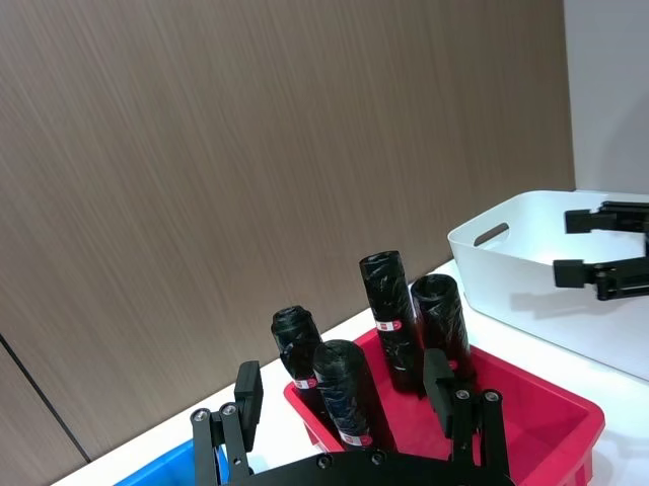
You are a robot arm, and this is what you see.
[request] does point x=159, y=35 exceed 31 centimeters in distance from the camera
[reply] yep
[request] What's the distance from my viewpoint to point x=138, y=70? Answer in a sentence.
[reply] It's roughly 45.6 centimeters from the lens.
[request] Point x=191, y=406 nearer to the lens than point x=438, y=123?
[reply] yep
